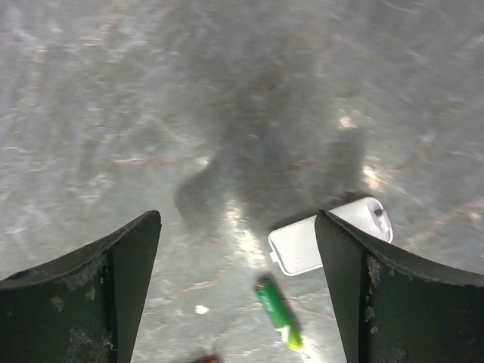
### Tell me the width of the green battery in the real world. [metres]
0.011m.

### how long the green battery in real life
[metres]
0.044m.

